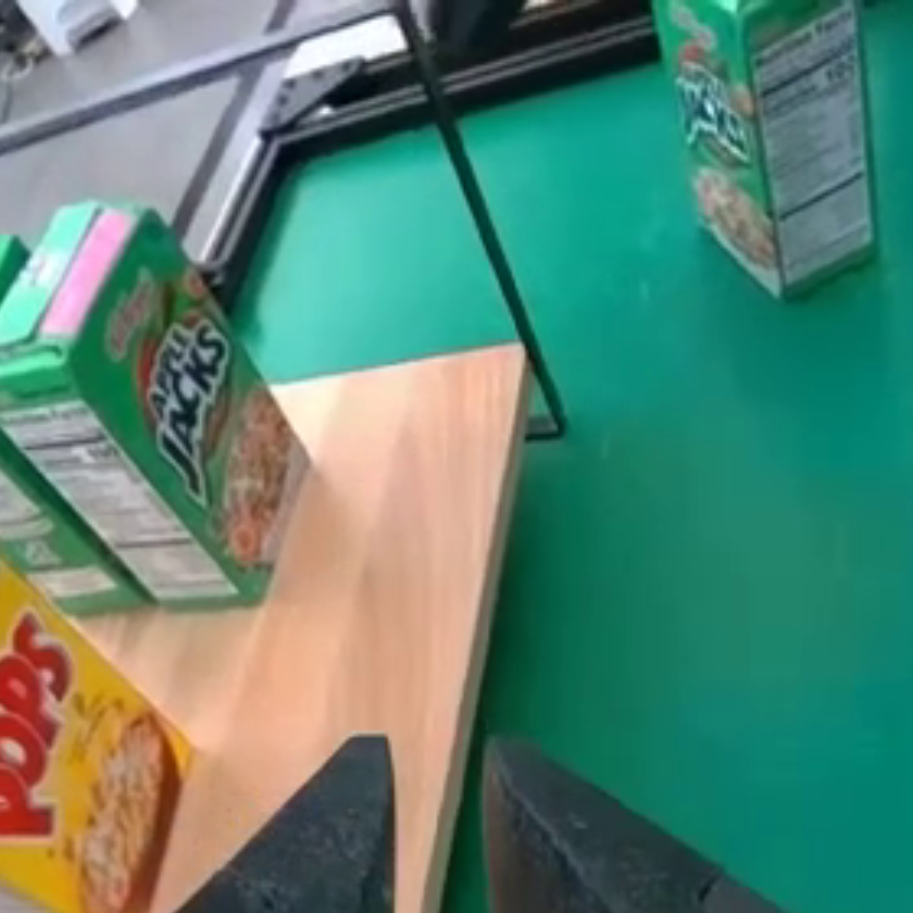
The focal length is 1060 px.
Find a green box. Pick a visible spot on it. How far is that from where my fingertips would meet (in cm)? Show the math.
Where the fingertips would meet: pixel (439, 781), depth ≈ 11.0 cm
Green box: pixel (764, 53), depth ≈ 34.1 cm
Forward = object depth - fingertip depth = 34.1 - 11.0 = 23.1 cm
Right of the fingertips ≈ 12.7 cm
Down from the fingertips ≈ -19.6 cm
Straight-line distance = sqrt(forward^2 + right^2 + down^2) = sqrt(23.1^2 + 12.7^2 + (-19.6)^2) = 32.8 cm
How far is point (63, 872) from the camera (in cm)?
28.1
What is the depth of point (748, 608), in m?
0.343
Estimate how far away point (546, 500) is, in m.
0.407
